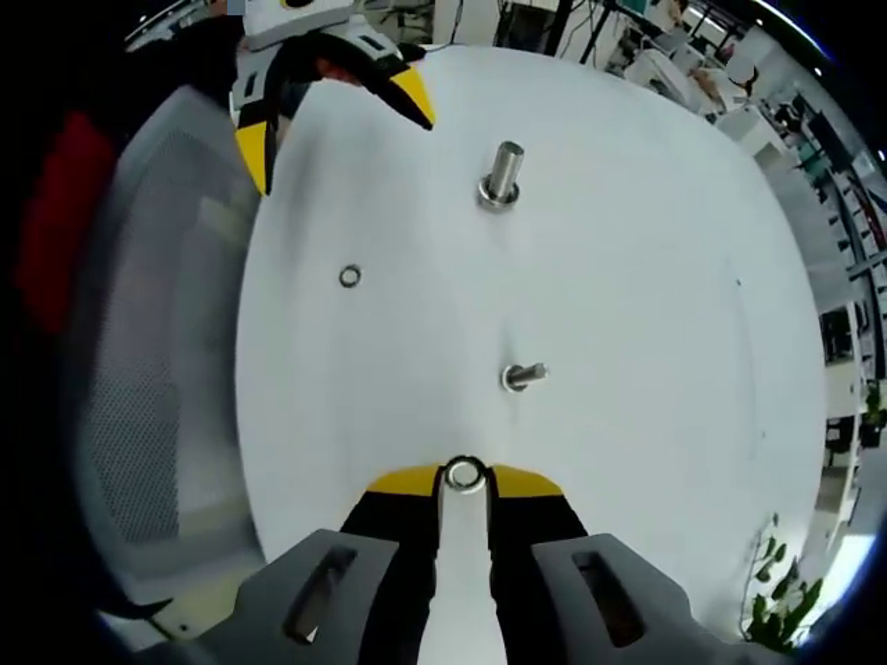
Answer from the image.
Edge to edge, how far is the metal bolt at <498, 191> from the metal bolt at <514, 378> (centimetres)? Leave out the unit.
13.2
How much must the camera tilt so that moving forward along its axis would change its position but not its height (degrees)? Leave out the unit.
77
